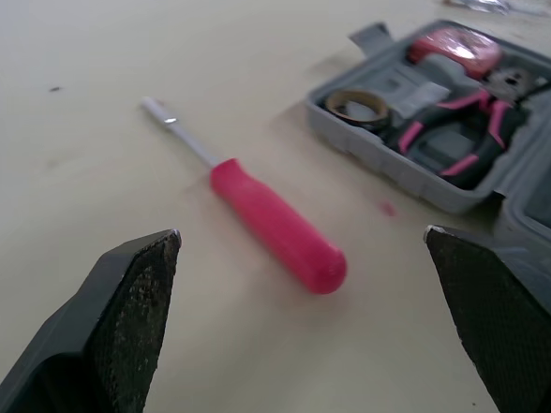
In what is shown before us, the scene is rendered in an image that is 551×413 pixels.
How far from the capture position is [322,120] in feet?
0.761

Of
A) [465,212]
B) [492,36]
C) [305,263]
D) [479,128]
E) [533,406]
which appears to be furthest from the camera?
[492,36]

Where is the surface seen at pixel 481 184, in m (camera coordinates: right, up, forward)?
(0.110, 0.012, 0.198)

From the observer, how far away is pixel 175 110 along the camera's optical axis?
0.799ft

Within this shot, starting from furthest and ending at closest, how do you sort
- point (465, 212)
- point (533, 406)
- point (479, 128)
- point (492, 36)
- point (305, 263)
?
point (492, 36)
point (479, 128)
point (465, 212)
point (305, 263)
point (533, 406)

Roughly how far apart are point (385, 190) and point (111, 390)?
0.576 feet

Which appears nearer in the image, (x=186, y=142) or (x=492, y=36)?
(x=186, y=142)

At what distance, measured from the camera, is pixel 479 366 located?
79 mm

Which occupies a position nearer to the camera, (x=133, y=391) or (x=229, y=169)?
(x=133, y=391)

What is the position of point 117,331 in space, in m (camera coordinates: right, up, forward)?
(-0.027, -0.022, 0.063)

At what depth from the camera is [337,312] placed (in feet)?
0.521

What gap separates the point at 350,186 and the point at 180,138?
107 millimetres

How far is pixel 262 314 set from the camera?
6.20 inches

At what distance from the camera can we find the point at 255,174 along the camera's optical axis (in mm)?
209

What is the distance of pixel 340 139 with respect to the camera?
0.226m

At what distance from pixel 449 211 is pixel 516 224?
32 millimetres

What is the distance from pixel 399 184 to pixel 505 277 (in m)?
0.147

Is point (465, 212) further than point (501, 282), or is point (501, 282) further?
point (465, 212)

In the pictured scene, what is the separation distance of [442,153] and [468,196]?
1.49 inches

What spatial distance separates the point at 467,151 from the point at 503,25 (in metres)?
0.273

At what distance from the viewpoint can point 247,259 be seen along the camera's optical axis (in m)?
0.176

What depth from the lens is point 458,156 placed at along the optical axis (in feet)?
0.700

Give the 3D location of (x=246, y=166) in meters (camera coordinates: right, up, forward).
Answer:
(-0.017, 0.023, 0.212)
